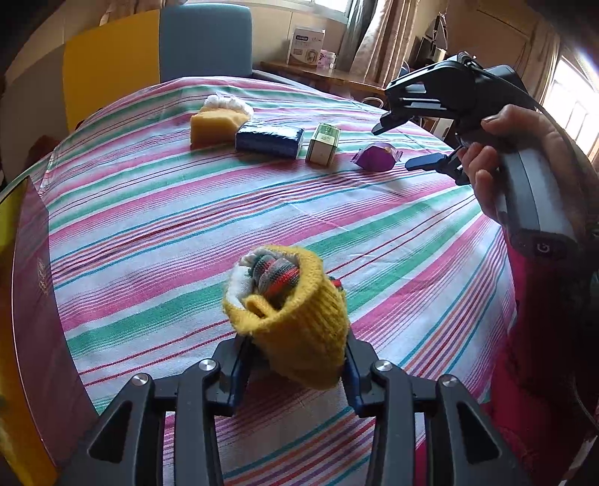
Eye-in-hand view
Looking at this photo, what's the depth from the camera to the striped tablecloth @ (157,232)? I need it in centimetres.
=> ~15.8 centimetres.
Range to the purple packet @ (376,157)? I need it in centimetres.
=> ~25.2 centimetres.
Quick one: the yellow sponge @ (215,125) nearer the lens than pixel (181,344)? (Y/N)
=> N.
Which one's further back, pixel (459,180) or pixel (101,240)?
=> Pixel (459,180).
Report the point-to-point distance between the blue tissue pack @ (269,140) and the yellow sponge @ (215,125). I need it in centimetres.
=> ~7.4 centimetres.
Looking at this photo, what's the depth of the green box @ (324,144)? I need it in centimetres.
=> ~23.6 centimetres.
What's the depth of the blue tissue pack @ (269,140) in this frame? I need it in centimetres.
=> ~23.6 centimetres.
